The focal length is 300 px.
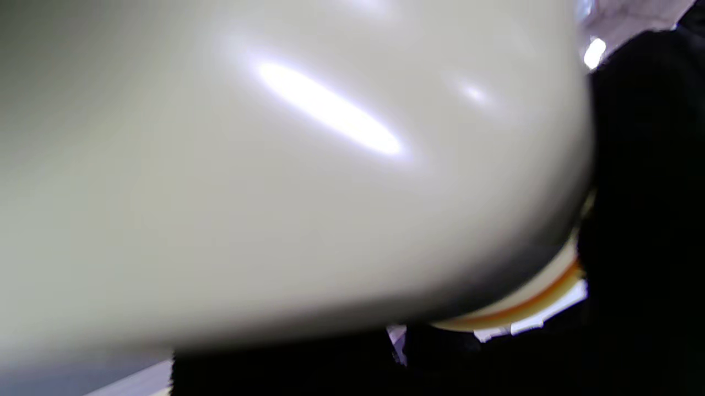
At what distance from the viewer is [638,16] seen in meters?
0.23

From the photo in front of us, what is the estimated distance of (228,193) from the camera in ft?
0.18

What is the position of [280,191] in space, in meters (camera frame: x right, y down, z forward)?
(-0.013, -0.001, 0.056)

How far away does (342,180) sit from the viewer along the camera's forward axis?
0.06 m

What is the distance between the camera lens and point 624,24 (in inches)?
9.29

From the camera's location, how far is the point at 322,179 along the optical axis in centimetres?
5.7

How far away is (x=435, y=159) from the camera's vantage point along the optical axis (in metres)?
0.06

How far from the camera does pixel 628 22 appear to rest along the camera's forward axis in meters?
0.24

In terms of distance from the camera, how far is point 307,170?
56 mm

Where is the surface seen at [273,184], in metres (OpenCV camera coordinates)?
(-0.014, -0.002, 0.055)

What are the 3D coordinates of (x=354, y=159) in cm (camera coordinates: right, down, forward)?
(0.1, -0.7, 5.7)

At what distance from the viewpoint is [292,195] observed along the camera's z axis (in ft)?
0.18
